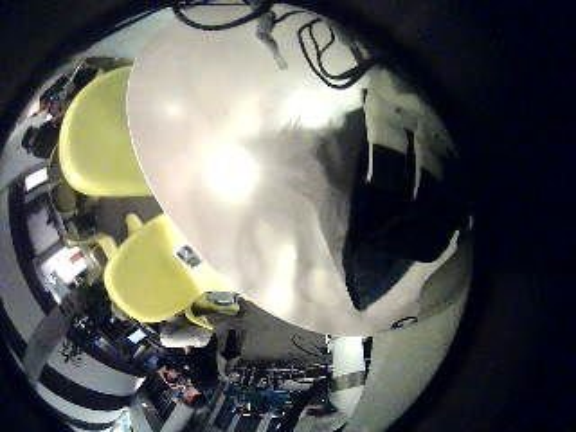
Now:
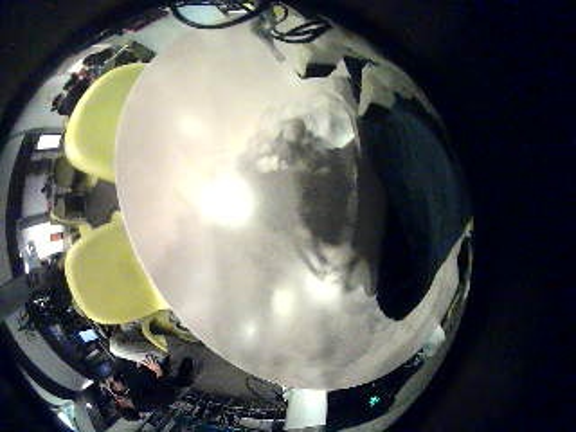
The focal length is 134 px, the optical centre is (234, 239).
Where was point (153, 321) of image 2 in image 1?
[193, 304]
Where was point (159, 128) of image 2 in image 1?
[197, 142]
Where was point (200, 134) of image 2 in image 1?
[254, 149]
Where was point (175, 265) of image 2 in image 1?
[246, 261]
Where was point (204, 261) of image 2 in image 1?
[273, 255]
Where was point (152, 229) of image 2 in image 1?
[218, 238]
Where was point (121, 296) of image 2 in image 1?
[165, 290]
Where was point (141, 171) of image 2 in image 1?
[190, 188]
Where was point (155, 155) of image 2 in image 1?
[204, 171]
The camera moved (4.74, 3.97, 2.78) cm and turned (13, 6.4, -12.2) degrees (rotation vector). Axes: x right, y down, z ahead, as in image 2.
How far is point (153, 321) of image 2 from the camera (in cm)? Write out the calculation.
Same point in image 1: (193, 304)
Lens distortion: too large to triangulate
Estimated depth ≈ 106.0 cm
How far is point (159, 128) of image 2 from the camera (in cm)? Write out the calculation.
Same point in image 1: (197, 142)
Lens distortion: too large to triangulate
Estimated depth ≈ 10.5 cm
